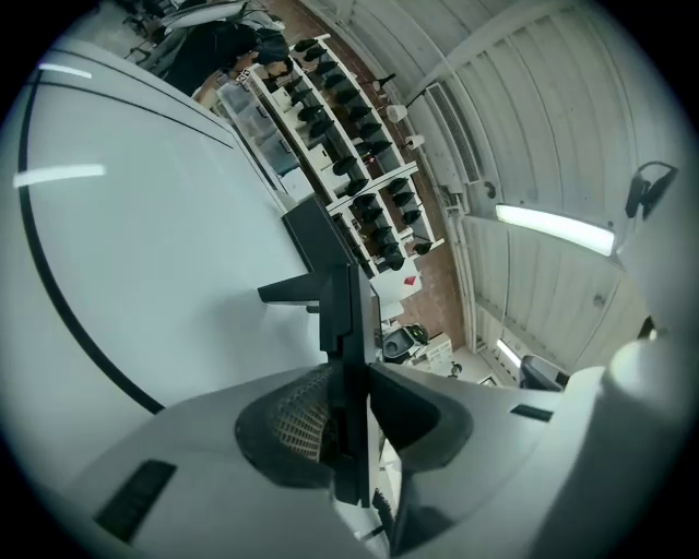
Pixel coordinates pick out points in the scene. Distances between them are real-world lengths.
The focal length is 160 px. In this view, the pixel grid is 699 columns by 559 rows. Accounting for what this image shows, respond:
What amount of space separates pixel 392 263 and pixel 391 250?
18.5cm

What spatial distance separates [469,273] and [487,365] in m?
3.166

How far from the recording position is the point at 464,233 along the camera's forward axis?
267.0cm

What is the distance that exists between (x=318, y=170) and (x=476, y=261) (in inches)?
124.55

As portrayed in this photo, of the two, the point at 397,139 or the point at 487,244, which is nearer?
the point at 397,139

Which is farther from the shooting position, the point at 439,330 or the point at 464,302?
the point at 439,330

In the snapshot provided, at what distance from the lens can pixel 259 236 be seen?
210 millimetres

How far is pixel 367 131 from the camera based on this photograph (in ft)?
4.394

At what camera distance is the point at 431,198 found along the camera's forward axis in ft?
7.763

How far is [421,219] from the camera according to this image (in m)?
1.913

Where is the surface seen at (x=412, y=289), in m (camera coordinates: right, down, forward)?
(0.936, 0.108, 2.314)

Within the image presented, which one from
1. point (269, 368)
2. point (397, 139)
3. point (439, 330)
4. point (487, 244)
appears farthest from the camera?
point (439, 330)

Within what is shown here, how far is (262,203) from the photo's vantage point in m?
0.281

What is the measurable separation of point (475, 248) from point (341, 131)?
2.891m

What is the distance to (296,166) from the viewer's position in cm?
150.5

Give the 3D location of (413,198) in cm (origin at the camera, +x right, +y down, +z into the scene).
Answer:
(76.8, -99.7, 174.5)

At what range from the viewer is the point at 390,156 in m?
1.627
